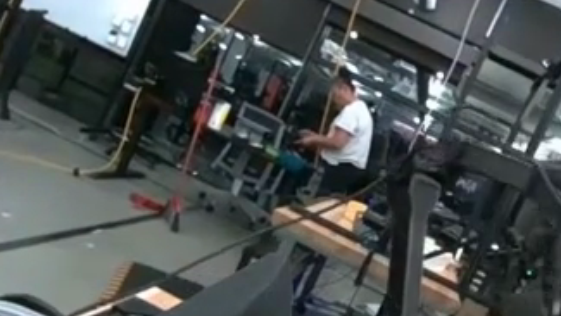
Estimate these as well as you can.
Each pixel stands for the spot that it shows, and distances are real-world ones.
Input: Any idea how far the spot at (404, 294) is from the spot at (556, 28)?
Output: 462.3 centimeters.
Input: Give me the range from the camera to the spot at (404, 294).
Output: 73.6 centimeters.
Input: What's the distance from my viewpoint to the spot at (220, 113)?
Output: 464.6 centimeters.
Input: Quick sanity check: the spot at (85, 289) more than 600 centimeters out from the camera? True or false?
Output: False.
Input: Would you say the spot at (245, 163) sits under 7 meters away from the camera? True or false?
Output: True.
